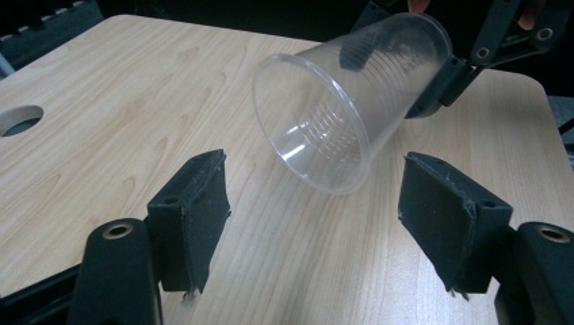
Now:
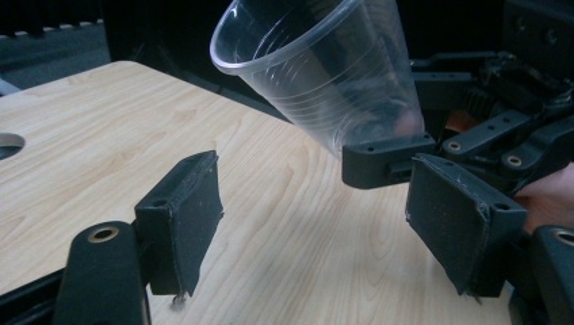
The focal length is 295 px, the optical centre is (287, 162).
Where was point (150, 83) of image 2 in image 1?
[147, 31]
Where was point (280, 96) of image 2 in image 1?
moved
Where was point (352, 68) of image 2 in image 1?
moved
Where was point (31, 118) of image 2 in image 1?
[43, 88]
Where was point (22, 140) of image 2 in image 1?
[39, 109]
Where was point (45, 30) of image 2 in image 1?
[43, 20]
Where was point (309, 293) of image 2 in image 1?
[347, 194]
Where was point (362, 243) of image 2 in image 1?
[396, 139]
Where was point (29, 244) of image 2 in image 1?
[71, 195]
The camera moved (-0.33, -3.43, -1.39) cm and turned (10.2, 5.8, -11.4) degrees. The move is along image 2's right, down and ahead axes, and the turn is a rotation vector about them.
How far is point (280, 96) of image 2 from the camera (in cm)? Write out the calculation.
Match in image 1: it moved, so can't triangulate
Estimated depth ≈ 10.4 cm
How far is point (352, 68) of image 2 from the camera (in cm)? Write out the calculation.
Match in image 1: it moved, so can't triangulate
Estimated depth ≈ 9.6 cm
